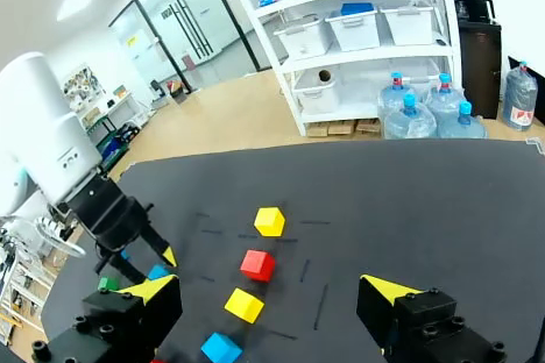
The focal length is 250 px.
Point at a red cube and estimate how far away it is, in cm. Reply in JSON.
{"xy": [259, 264], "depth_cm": 29.7}
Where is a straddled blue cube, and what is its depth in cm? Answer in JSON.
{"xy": [219, 347], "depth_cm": 23.6}
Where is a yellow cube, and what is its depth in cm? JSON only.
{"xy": [242, 305], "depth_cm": 26.6}
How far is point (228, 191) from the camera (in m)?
0.47
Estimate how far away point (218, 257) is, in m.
0.37
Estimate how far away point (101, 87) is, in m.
3.60
